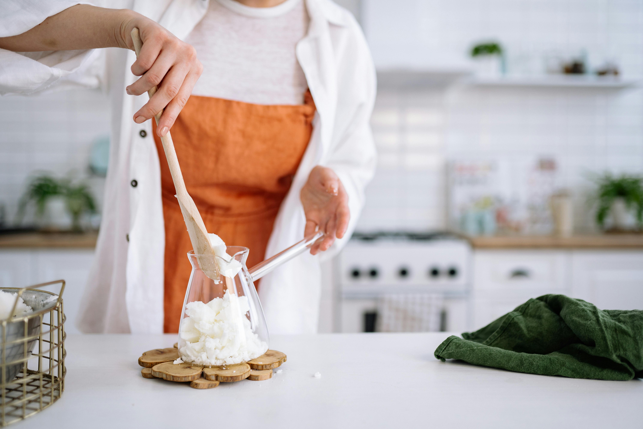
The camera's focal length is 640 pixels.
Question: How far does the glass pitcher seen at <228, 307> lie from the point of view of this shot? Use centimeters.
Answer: 72.3

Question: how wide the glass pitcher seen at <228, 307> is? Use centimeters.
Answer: 11.0

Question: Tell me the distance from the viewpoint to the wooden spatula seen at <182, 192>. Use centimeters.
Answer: 71.8

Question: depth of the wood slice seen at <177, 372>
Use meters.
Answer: 0.720

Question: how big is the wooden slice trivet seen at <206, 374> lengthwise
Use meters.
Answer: 0.164

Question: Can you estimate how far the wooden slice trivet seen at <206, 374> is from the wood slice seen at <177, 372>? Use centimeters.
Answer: 3.4

